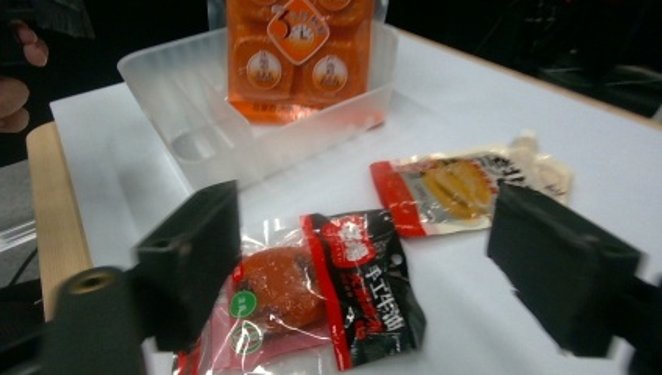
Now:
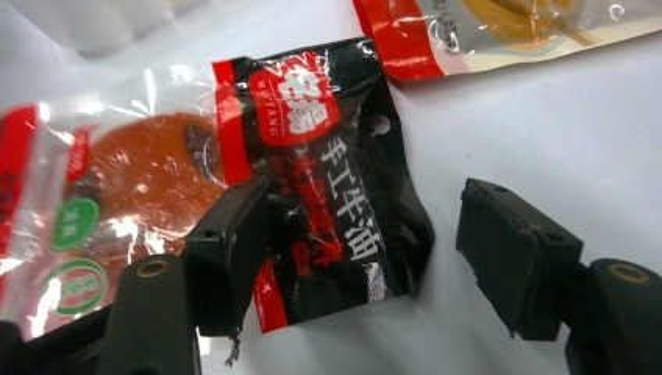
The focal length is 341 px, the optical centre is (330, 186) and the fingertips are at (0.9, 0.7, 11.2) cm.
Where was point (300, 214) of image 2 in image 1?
[357, 306]
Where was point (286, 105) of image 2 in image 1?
[344, 244]
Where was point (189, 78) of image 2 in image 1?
[288, 225]
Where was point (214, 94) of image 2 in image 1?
[303, 235]
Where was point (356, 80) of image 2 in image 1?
[381, 232]
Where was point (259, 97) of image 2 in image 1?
[330, 239]
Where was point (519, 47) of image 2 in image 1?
[464, 221]
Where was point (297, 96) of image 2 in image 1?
[349, 239]
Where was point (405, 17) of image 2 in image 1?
[405, 201]
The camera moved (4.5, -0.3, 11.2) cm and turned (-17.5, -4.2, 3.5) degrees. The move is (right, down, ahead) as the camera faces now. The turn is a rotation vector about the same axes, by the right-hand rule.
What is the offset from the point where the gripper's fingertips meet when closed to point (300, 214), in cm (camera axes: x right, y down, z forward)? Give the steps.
Match in image 1: (357, 306)
Lens distortion: small
Without the rotation = (357, 306) rotated by (17.5, 4.2, -3.5) degrees = (384, 195)
Parallax in x = 384 - 300 = 84 px
Pixels from centre = 384 - 330 = 54 px
Depth = (focal length · move right - pixels from centre · move ahead) / parallax = (341 · 4.5 - 54 · 11.2) / 84 = (1534.5 - 604.8) / 84 = 929.7 / 84 = 11.1 cm
Right of the camera = (x - centre x) · depth / focal length = (300 - 330) · 11.1 / 341 = -1.0 cm
Down from the camera = (y - centre y) · depth / focal length = (214 - 186) · 11.1 / 341 = 0.9 cm
From the fingertips = (right, down, depth) - fingertips = (-1.0, 0.9, 11.1) - (0.9, 0.7, 11.2) = (-1.9, 0.2, -0.1) cm
Between the fingers? yes
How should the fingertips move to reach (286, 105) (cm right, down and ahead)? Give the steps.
Match in image 1: (344, 244)
Lens distortion: small
Without the rotation = (344, 244) rotated by (17.5, 4.2, -3.5) degrees = (370, 137)
Parallax in x = 370 - 286 = 84 px
Pixels from centre = 370 - 330 = 40 px
Depth = (focal length · move right - pixels from centre · move ahead) / parallax = (341 · 4.5 - 40 · 11.2) / 84 = (1534.5 - 448) / 84 = 1086.5 / 84 = 12.9 cm
Right of the camera = (x - centre x) · depth / focal length = (286 - 330) · 12.9 / 341 = -1.7 cm
Down from the camera = (y - centre y) · depth / focal length = (105 - 186) · 12.9 / 341 = -3.1 cm
From the fingertips = (right, down, depth) - fingertips = (-1.7, -3.1, 12.9) - (0.9, 0.7, 11.2) = (-2.6, -3.8, 1.7) cm
Between the fingers? no
